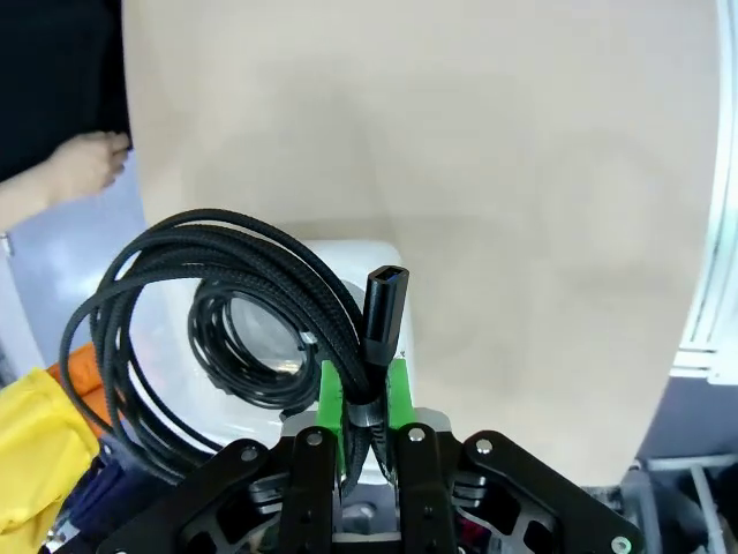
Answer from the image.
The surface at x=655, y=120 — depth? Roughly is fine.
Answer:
26 cm
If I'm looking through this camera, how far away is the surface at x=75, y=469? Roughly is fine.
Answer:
102 cm
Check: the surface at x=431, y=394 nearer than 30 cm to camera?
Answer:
no
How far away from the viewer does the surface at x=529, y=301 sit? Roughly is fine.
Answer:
36 cm
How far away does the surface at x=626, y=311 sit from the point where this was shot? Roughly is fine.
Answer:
34 cm
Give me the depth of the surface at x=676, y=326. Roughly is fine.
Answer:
32 cm
